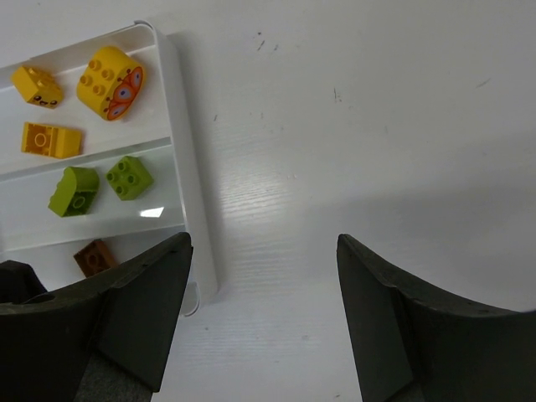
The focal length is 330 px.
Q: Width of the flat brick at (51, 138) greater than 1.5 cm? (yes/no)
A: Yes.
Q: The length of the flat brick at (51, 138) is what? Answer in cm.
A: 5.7 cm.
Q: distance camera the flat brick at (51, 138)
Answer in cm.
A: 32.4 cm.
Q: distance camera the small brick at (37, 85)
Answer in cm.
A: 31.6 cm.
